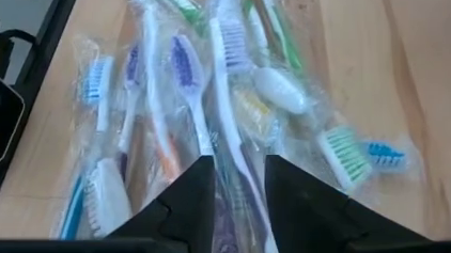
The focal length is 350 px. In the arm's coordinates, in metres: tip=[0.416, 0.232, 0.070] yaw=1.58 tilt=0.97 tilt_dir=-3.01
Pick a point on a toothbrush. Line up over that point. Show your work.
Toothbrush: at (133, 68)
Going straight down, the gripper lands at: (247, 214)
Gap right in the picture ≈ -0.054 m
Gap up in the picture ≈ 0.075 m
Picture right, in the arm's axes = (cos(yaw), sin(yaw)) = (cos(1.58), sin(1.58)) = (-0.009, 1.000)
Picture up, in the arm's axes = (-sin(yaw), cos(yaw)) = (-1.000, -0.009)
Move = gap right × picture right + gap up × picture up = -0.054 × (-0.009, 1.000) + 0.075 × (-1.000, -0.009) = (-0.075, -0.055) m
Target = tip + move = (0.416, 0.232) + (-0.075, -0.055) = (0.341, 0.177) m
Length of the move = √((-0.075)² + (-0.055)²) = 0.093 m
Already lined up (within 0.02 m)? 0.093 ≥ 0.02, so no
